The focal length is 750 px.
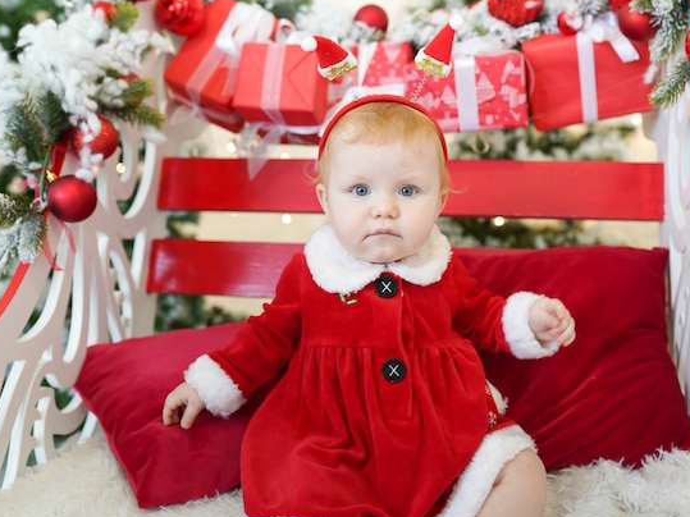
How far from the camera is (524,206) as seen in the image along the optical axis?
1.53 meters

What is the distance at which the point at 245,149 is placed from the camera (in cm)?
162

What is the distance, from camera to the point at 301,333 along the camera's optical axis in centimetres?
119

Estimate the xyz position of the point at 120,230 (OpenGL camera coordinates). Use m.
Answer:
(-0.46, 0.06, -1.55)

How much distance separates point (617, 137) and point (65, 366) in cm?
128

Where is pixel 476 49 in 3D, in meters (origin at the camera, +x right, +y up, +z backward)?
(0.26, 0.41, -1.47)

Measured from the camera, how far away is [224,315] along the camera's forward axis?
6.29ft

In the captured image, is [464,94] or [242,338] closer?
[242,338]

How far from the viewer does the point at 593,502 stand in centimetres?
105

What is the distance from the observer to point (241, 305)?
76.5 inches

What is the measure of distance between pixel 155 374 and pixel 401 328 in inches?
17.8

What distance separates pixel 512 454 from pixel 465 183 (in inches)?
26.4

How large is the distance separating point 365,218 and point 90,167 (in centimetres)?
56

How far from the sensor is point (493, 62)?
144 cm

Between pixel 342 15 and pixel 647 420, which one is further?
pixel 342 15

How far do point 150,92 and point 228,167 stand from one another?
311mm

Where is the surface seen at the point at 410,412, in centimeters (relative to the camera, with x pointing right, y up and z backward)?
(9, -22, -105)

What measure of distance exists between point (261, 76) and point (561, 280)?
0.70 m

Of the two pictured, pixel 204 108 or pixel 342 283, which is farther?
pixel 204 108

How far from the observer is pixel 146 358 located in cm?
132

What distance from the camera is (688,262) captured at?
1263 mm
